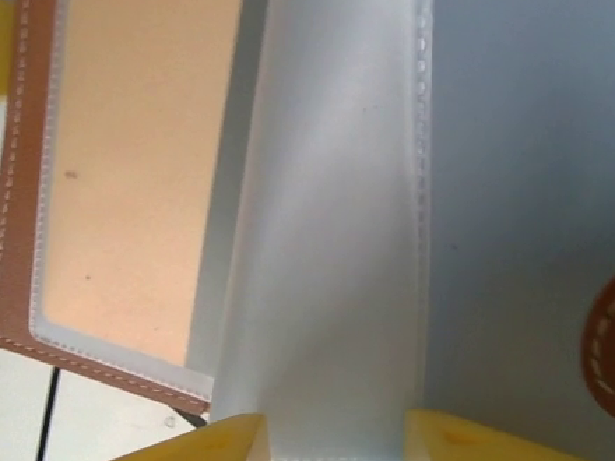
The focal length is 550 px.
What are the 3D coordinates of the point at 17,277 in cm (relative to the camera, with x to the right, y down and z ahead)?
(-6.4, 1.0, 12.3)

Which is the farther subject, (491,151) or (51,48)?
(51,48)

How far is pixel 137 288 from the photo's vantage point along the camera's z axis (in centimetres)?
11.4

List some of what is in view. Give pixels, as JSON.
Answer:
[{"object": "raised clear plastic sleeve", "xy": [331, 204]}]

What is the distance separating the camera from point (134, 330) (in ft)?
0.386

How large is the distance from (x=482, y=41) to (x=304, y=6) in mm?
28

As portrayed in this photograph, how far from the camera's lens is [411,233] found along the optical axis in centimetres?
8.7

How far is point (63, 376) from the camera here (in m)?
0.172

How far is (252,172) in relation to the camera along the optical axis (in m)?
0.096

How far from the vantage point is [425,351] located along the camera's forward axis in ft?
0.293

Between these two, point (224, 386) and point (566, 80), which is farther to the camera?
point (224, 386)

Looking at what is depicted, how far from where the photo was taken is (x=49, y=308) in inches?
4.83

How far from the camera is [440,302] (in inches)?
3.44

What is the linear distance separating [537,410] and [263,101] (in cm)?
6.6

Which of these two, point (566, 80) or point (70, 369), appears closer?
point (566, 80)

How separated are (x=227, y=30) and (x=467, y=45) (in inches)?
1.68

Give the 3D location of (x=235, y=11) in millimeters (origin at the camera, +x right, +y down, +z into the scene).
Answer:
(-13, -38, 97)
